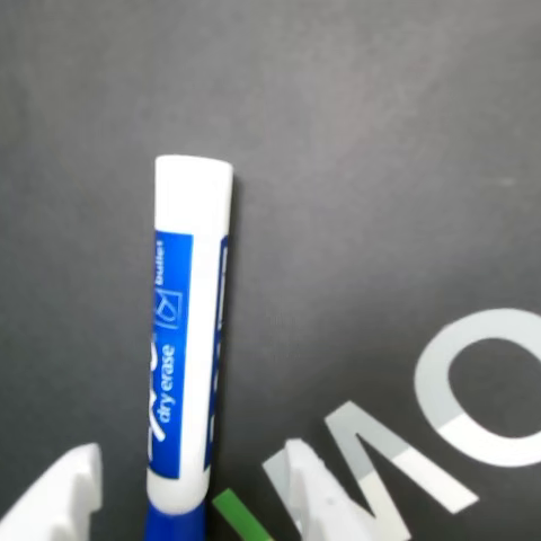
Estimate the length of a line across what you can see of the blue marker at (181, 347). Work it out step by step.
Real size ≈ 1.6 cm
Endpoints: (151, 347), (219, 349)
Size in the image = √((219 − 151)² + (349 − 347)²) = 68 px
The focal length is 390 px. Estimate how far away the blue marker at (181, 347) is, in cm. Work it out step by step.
Distance from the camera = focal length × real size / size in the image = 390 × 1.6 / 68 = 9.2 cm
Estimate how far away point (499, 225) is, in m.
0.088
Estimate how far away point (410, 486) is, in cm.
10.3
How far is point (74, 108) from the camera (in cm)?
10.8
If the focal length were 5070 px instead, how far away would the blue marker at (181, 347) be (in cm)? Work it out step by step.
Distance from the camera = focal length × real size / size in the image = 5070 × 1.6 / 68 = 119.3 cm
